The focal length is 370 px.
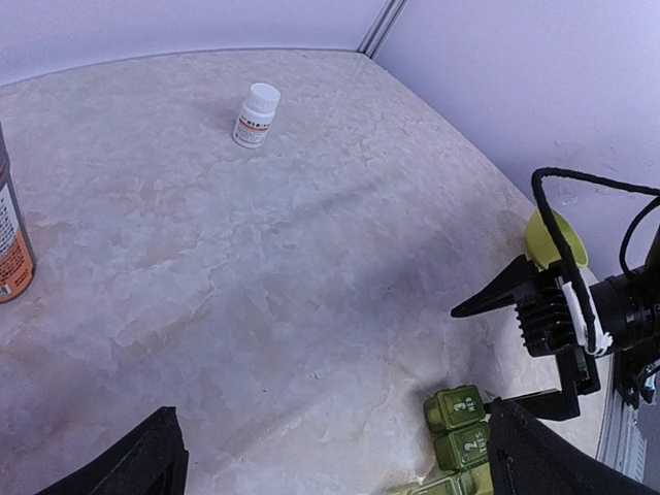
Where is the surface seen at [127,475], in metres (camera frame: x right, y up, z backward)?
(-0.047, -0.052, -0.063)

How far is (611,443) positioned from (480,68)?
0.678 m

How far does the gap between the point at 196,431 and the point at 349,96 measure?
483 mm

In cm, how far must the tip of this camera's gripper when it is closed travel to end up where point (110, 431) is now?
14.1

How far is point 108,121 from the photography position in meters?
0.282

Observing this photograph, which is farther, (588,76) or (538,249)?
(588,76)

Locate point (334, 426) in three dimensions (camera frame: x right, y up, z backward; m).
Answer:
(0.002, -0.113, -0.212)

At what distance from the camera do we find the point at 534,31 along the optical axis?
524 mm

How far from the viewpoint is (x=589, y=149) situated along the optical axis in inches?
21.69

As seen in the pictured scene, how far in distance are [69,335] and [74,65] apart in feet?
1.137

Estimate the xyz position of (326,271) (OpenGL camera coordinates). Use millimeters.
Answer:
(-4, -19, -288)

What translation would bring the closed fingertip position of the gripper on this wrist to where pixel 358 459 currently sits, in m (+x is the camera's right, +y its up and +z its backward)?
(0.016, -0.083, -0.110)

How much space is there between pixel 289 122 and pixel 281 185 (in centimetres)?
11.1

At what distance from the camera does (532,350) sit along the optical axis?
0.168 metres

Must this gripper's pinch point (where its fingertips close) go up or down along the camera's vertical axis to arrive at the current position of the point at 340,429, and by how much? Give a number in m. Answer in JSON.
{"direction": "down", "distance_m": 0.064}

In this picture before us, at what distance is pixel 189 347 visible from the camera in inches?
8.06

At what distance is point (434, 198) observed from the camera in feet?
1.424

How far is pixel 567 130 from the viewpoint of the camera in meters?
0.565

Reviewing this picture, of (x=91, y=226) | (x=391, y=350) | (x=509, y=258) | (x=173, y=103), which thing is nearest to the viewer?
(x=91, y=226)

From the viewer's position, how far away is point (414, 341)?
0.927 feet

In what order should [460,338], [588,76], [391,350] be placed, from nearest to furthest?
[391,350] < [460,338] < [588,76]

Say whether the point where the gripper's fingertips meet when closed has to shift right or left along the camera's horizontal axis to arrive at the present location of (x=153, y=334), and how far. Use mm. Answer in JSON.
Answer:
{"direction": "left", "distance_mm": 109}

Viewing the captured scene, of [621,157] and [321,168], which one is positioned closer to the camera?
[321,168]

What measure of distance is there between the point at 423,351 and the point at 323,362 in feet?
0.298

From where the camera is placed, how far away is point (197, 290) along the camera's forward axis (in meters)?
0.230

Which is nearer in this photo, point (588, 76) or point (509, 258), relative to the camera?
point (509, 258)

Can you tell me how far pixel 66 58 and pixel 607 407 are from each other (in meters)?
0.796
